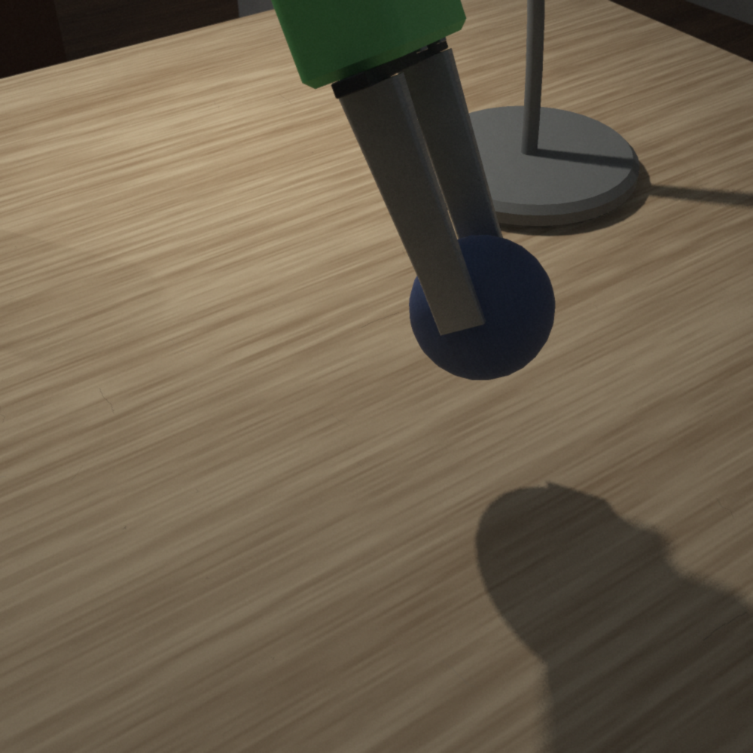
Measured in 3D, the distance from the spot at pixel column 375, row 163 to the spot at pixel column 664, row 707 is 24.7 centimeters.
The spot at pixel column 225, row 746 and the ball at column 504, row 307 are 21.2 centimeters apart.
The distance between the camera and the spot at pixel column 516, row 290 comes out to 44.9 centimeters.
